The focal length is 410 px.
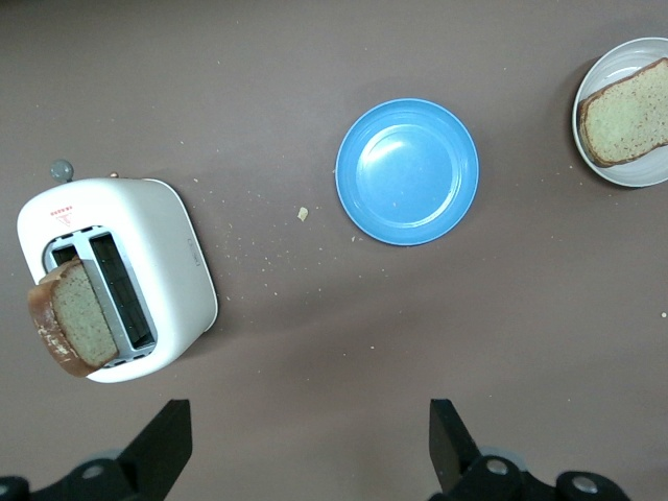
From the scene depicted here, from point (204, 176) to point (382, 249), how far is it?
0.275m

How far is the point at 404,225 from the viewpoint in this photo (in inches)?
22.81

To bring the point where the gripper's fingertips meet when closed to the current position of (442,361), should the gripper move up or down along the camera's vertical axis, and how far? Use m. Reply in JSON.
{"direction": "down", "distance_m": 0.102}

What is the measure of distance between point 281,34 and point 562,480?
1.926ft

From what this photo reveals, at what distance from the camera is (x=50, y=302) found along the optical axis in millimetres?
357

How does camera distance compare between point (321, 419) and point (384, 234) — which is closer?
point (384, 234)

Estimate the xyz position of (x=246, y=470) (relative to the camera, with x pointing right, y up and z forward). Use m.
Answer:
(-0.143, -0.341, 0.636)

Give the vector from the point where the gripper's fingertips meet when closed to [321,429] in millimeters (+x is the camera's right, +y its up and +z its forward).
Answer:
(-14, -210, 465)

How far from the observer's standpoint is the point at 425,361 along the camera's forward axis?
0.618m

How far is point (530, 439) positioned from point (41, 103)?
879 millimetres

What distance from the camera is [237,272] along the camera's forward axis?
23.25 inches

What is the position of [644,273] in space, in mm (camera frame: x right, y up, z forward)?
(467, -29, 609)

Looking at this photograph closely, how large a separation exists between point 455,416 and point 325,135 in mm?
491

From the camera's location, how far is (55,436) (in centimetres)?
61.9

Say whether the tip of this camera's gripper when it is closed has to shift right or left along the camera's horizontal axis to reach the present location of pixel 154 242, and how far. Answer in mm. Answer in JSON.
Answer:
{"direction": "left", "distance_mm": 190}

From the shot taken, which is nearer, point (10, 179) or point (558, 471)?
point (10, 179)

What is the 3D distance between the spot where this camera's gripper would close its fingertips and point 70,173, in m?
0.408

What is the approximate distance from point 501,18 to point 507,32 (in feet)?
0.070

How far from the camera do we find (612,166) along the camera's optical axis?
1.873 ft

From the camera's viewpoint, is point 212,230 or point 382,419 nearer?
point 212,230

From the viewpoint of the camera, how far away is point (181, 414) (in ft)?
0.462

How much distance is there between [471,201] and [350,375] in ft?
1.025

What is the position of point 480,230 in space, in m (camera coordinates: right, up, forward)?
(0.210, 0.036, 0.593)

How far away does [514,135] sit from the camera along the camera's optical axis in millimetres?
576

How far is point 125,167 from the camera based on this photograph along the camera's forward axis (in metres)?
0.565
